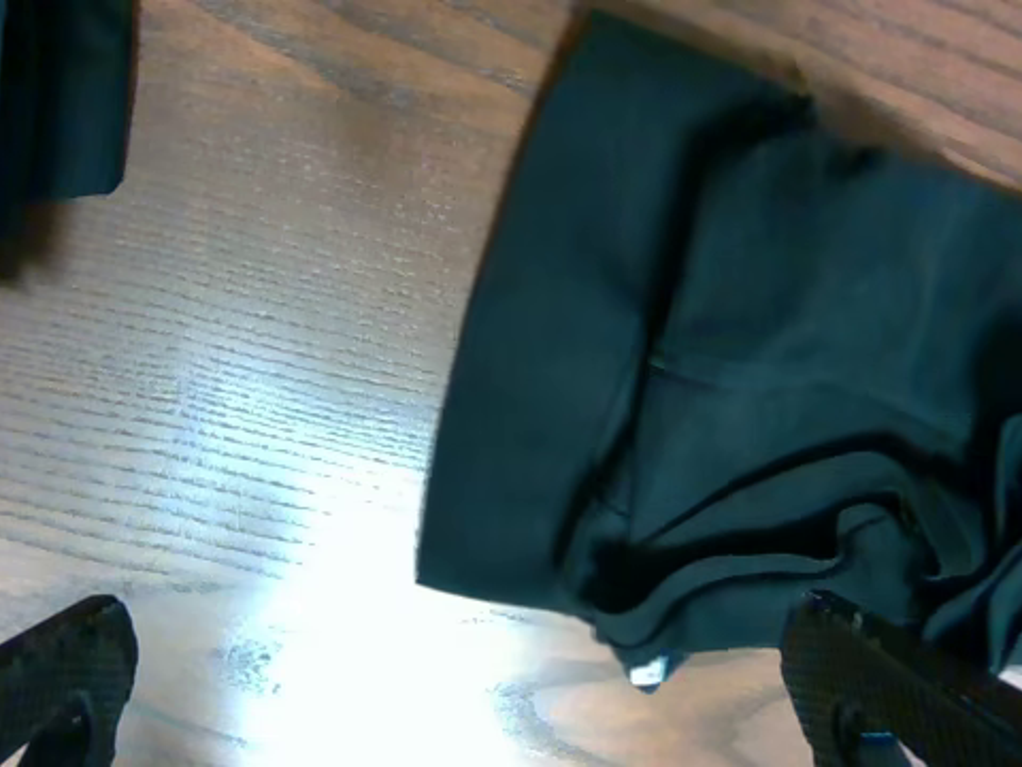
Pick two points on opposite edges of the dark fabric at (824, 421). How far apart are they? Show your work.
Actual span ≈ 19.4 cm
Opposite edges: (736, 647), (924, 167)
Span in the image = sqrt((924 - 736)^2 + (647 - 167)^2) = 516 px
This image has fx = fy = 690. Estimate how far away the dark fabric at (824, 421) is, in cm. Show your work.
Depth = focal length * actual span / span in the image = 690 * 19.4 / 516 = 25.9 cm
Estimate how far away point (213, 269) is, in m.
0.231
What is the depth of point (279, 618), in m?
0.271
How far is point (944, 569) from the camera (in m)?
0.278
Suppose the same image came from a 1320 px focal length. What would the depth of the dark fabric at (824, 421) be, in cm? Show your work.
Depth = focal length * actual span / span in the image = 1320 * 19.4 / 516 = 49.6 cm
